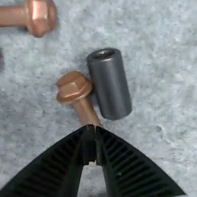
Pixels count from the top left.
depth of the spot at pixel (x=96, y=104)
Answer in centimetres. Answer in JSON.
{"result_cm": 15.0}
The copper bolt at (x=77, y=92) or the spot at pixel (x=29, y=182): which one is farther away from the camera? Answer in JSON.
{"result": "copper bolt at (x=77, y=92)"}
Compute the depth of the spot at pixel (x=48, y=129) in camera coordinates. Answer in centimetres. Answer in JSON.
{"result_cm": 16.2}
